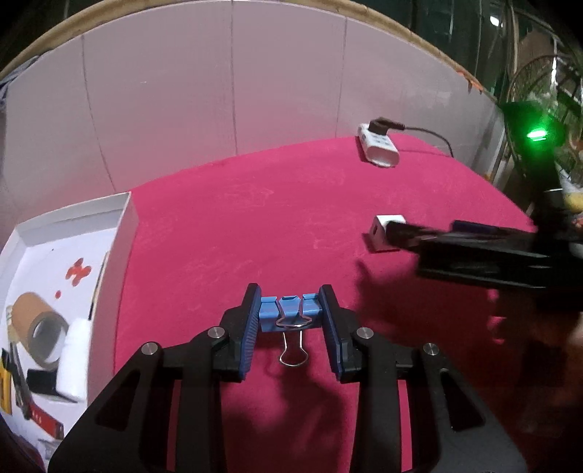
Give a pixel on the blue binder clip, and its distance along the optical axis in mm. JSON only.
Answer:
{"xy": [289, 310], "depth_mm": 103}

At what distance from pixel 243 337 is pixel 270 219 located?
0.496ft

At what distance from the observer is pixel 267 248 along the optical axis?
19.0cm

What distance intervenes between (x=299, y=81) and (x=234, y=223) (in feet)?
0.799

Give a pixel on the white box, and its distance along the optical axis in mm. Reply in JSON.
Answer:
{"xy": [109, 233], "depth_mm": 192}

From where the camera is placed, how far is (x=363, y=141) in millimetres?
334

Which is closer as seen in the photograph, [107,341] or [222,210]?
[107,341]

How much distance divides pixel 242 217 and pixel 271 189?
0.057 meters

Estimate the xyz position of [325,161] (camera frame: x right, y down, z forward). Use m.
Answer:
(0.053, -0.113, 0.310)

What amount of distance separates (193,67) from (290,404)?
1.128 ft

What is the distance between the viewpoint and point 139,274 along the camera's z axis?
0.531 ft

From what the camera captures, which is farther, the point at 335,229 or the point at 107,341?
the point at 335,229

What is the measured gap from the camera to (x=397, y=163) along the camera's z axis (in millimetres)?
326

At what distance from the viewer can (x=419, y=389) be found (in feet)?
0.169

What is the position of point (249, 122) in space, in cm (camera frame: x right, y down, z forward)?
(-5.6, -16.9, 29.0)

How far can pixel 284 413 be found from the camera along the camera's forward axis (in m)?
0.101

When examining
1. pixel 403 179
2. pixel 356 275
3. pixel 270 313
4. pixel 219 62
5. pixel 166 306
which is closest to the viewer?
pixel 270 313

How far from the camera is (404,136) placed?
436 millimetres

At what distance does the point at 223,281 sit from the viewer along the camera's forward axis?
0.543ft
